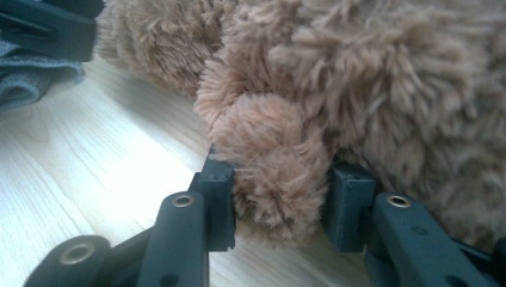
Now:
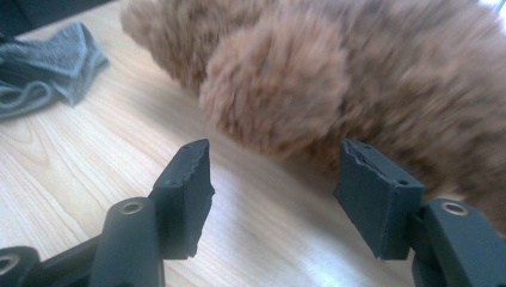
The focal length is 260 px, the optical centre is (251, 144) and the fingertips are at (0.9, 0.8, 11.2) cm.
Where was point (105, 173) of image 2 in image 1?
[109, 150]
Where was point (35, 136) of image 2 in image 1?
[35, 112]
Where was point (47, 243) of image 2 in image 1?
[44, 233]
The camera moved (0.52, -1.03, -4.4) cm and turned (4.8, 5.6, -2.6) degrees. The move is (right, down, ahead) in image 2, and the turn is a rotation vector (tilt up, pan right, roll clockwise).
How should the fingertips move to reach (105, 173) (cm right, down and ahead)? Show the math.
Match in image 1: (109, 150)
Lens distortion: small
With the camera's turn undone = (109, 150) rotated by (-4.8, -5.6, 2.6) degrees = (73, 165)
Shift in x = 73 - 105 = -32 px
Pixels from centre = 73 - 251 = -178 px
Depth = (focal length × move right - pixels from centre × move ahead) / shift = (260 × 0.52 - (-178) × (-4.4)) / (-32) = (135.2 - 783.2) / (-32) = -648 / (-32) = 20.2 cm
Right of the camera ≈ -11.5 cm
Down from the camera ≈ 2.3 cm
From the fingertips = (right, down, depth) - fingertips = (-11.5, 2.3, 20.2) - (0.9, 0.8, 11.2) = (-12.4, 1.5, 9.0) cm
Between the fingers? no
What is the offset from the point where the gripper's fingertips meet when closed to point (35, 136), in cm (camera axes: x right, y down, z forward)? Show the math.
Match in image 1: (35, 112)
Lens distortion: small
With the camera's turn undone = (35, 112) rotated by (-4.8, -5.6, 2.6) degrees = (-8, 121)
Shift in x = -8 - 35 = -43 px
Pixels from centre = -8 - 251 = -259 px
Depth = (focal length × move right - pixels from centre × move ahead) / shift = (260 × 0.52 - (-259) × (-4.4)) / (-43) = (135.2 - 1139.6) / (-43) = -1004.4 / (-43) = 23.4 cm
Right of the camera ≈ -19.8 cm
Down from the camera ≈ -0.7 cm
From the fingertips = (right, down, depth) - fingertips = (-19.8, -0.7, 23.4) - (0.9, 0.8, 11.2) = (-20.7, -1.5, 12.2) cm
Between the fingers? no
